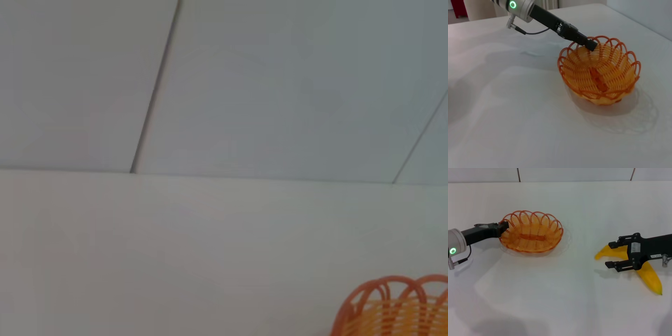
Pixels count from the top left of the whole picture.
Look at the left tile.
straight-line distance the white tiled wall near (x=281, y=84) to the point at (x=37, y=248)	10.1 in
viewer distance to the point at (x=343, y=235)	16.6 in
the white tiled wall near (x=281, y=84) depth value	16.0 in
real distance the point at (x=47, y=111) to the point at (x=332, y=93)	10.9 in
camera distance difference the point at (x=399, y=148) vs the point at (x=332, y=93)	4.6 in
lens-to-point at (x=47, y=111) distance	12.5 in
